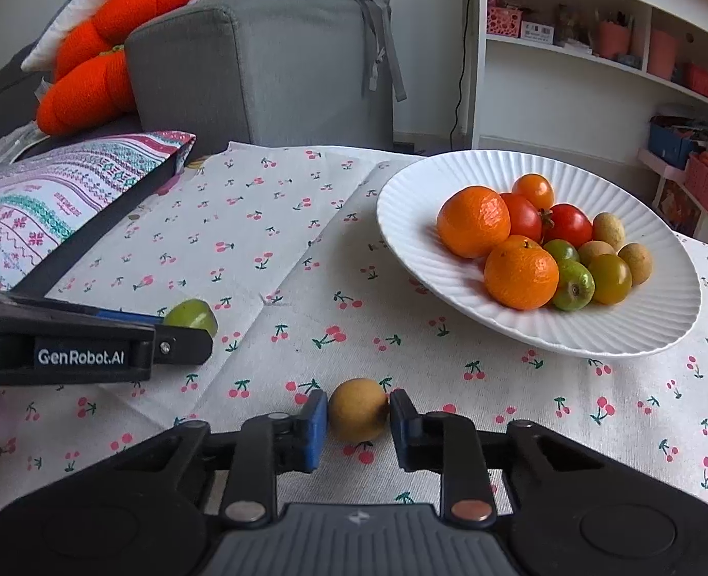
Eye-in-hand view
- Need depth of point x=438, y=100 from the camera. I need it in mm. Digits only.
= 1077
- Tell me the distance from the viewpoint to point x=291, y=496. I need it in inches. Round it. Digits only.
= 5
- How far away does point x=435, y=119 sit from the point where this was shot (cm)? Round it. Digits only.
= 112
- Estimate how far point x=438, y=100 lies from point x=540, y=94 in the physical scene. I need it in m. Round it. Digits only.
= 0.34
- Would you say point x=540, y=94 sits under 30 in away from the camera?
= No
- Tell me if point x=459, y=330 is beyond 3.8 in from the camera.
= Yes
